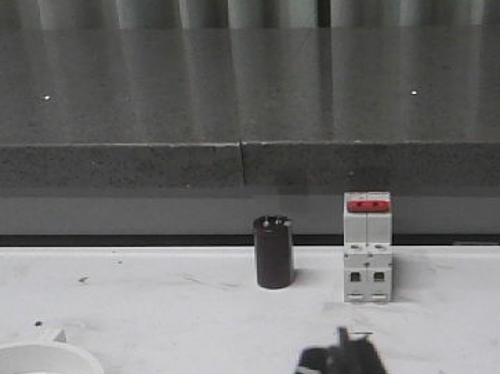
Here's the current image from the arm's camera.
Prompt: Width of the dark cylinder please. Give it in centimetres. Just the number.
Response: 3

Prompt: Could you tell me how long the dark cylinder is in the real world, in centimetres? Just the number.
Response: 6

